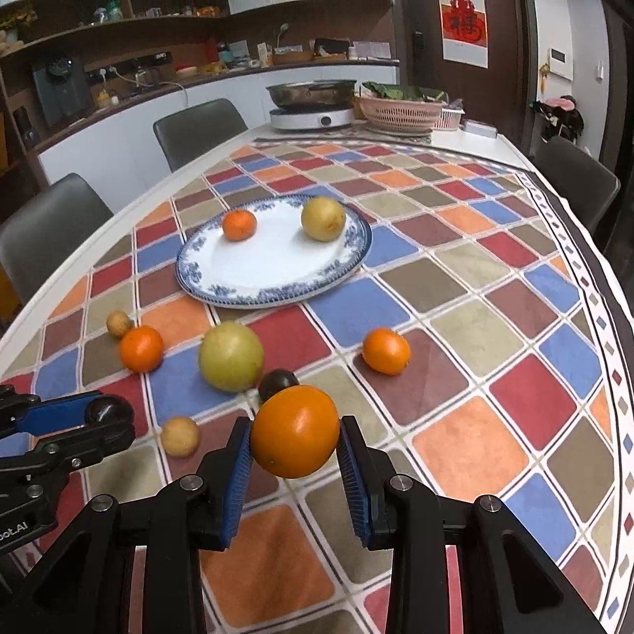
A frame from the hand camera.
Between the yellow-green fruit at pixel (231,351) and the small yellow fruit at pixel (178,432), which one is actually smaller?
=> the small yellow fruit
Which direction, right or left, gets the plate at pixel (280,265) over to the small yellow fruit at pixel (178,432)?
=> left
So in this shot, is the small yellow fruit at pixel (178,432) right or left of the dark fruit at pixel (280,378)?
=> left
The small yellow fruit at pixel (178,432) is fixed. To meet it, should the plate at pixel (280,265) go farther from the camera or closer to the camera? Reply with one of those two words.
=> closer
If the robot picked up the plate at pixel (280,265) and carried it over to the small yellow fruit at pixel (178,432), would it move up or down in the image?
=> down
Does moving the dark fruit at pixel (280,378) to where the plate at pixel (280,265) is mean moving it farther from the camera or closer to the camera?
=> farther
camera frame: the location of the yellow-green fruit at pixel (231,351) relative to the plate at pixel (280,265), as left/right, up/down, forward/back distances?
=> left: 3 cm, then down: 8 cm, then back: 11 cm
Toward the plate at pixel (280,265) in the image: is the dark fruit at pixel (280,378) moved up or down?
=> up
